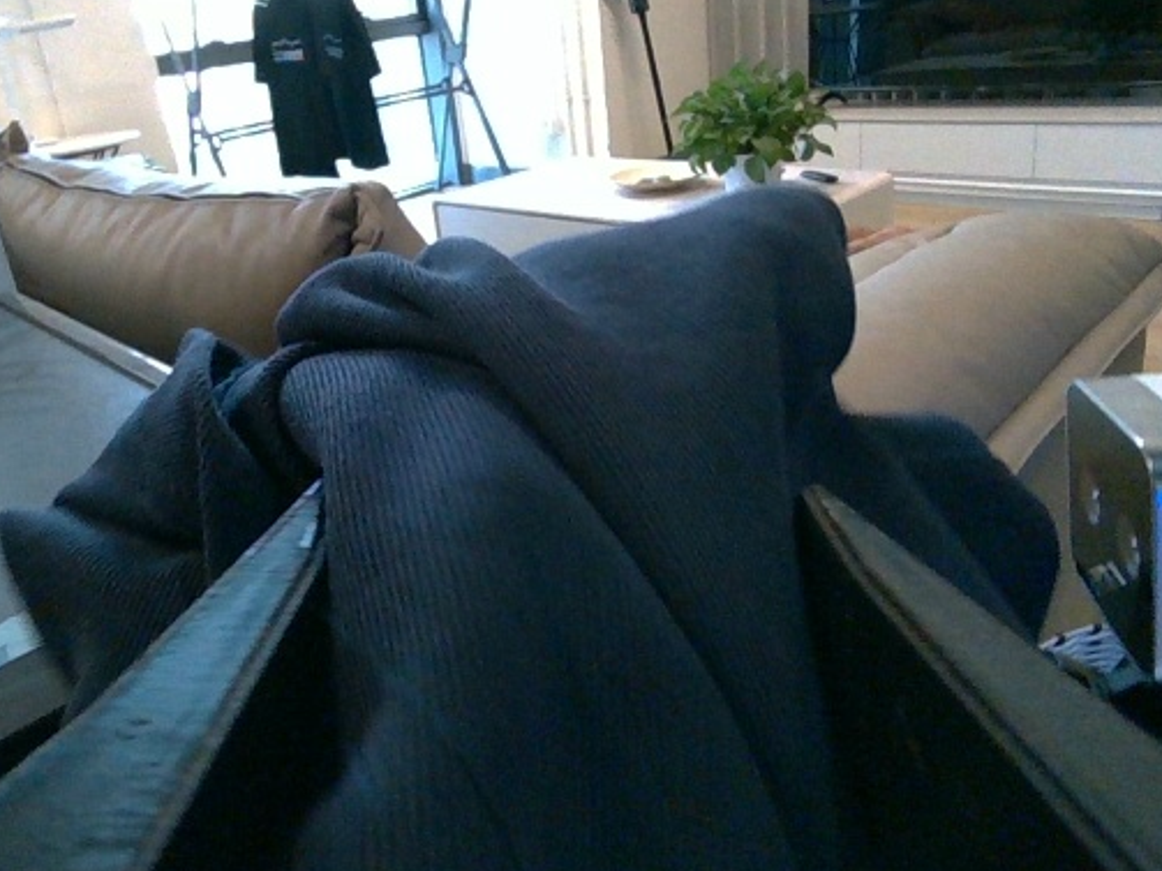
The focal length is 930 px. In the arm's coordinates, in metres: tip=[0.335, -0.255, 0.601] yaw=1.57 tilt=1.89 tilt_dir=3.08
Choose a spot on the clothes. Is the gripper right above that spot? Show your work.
Clothes: at (564, 537)
Spot straight below the gripper: (563, 508)
Error right in the picture ≈ -0.001 m
Error up in the picture ≈ -0.019 m
Picture right, in the arm's axes = (cos(yaw), sin(yaw)) = (cos(1.57), sin(1.57)) = (0.001, 1.000)
Picture up, in the arm's axes = (-sin(yaw), cos(yaw)) = (-1.000, 0.001)
Move = error right × picture right + error up × picture up = -0.001 × (0.001, 1.000) + (-0.019) × (-1.000, 0.001) = (0.019, -0.001) m
Target = tip + move = (0.335, -0.255) + (0.019, -0.001) = (0.354, -0.256) m
Length of the move = √(0.019² + (-0.001)²) = 0.019 m
Lined up (within 0.02 m)? 0.019 < 0.02, so yes
